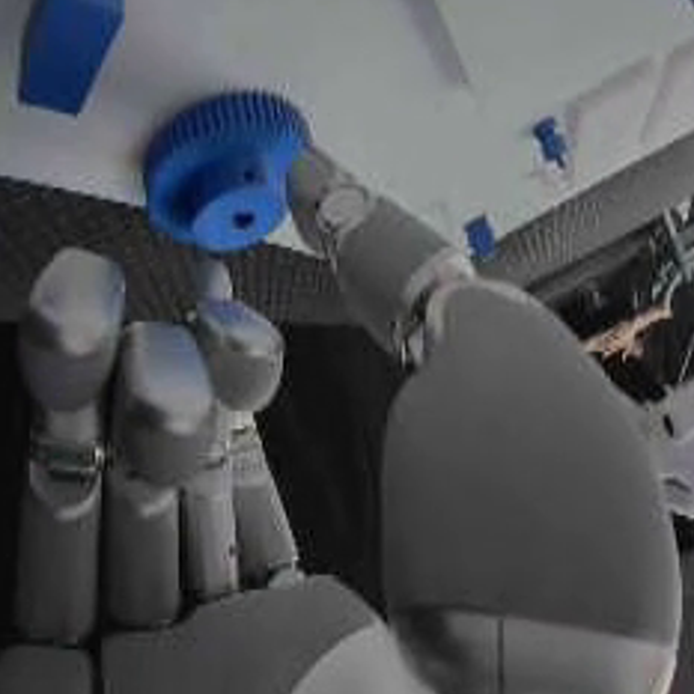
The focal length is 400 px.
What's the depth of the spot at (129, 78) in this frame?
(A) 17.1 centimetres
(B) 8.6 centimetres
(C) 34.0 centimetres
(B)
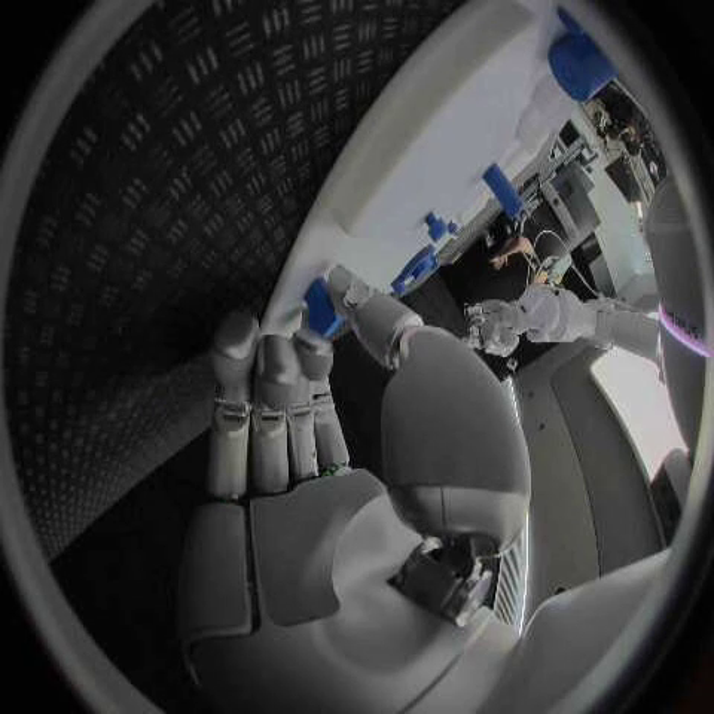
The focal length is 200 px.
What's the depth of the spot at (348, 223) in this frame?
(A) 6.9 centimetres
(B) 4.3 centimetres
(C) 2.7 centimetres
(A)
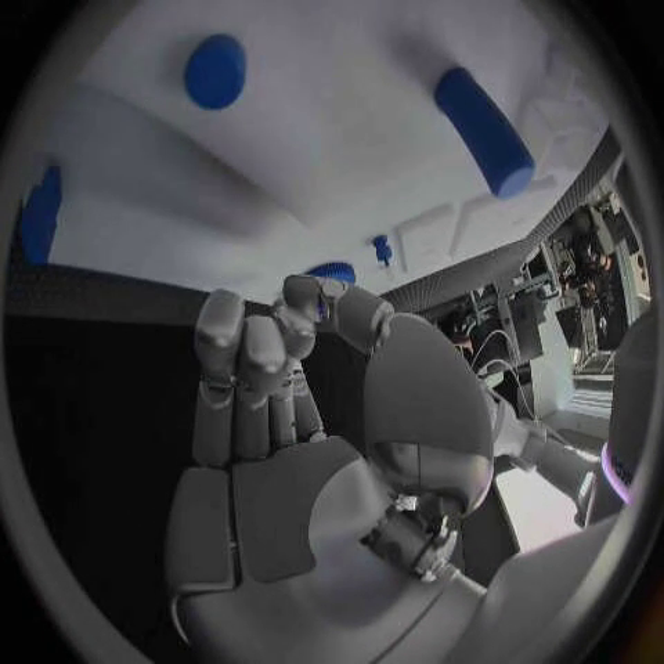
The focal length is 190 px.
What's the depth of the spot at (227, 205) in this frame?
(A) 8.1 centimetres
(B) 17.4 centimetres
(A)
